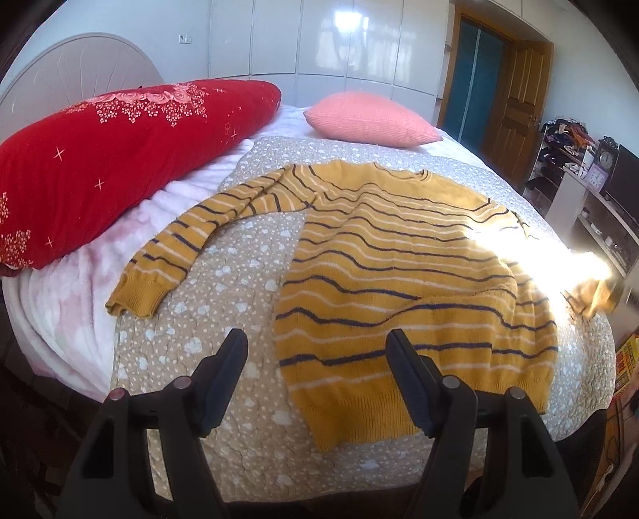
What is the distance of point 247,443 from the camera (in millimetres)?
175

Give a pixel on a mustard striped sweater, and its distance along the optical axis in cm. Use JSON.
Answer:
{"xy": [399, 255], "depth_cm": 29.1}

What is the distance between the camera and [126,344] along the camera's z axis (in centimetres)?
18.1

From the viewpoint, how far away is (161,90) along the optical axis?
316 millimetres

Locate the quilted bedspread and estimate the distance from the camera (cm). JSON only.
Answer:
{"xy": [239, 287], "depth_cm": 24.1}

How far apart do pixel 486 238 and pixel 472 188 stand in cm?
26.3

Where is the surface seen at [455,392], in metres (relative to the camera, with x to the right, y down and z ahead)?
(0.046, 0.041, 0.064)

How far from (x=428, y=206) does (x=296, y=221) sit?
23.8 centimetres

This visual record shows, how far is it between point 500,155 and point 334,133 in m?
2.784

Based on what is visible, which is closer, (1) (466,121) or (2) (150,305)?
(2) (150,305)

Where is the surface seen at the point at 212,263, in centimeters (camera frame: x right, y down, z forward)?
(-12.0, -0.4, 26.5)

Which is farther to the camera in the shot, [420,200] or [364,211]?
[420,200]

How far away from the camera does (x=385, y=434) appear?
6.00 inches

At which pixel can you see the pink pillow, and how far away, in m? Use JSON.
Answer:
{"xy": [371, 120], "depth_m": 0.596}

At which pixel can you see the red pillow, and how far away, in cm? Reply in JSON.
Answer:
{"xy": [120, 159], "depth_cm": 27.2}

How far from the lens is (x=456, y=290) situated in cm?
25.0

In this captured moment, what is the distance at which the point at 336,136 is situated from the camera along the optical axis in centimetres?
65.4

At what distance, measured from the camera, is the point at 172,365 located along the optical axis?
7.06 inches

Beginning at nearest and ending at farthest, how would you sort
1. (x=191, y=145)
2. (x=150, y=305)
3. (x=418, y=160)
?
(x=150, y=305) < (x=191, y=145) < (x=418, y=160)

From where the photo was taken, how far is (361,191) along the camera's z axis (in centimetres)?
39.6

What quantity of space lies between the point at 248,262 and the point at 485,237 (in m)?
0.371
